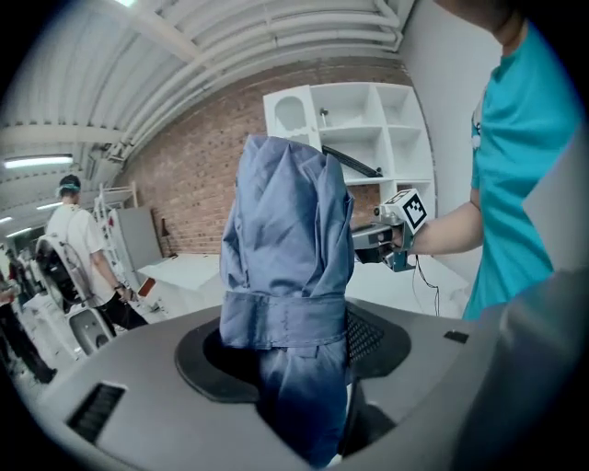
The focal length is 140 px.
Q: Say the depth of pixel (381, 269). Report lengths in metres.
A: 0.76m
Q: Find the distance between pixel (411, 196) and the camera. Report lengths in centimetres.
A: 21cm
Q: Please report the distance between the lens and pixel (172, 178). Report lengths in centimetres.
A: 135cm
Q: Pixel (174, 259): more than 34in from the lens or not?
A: Yes
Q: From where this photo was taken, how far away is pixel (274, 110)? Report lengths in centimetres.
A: 70cm
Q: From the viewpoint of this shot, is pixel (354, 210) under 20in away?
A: No
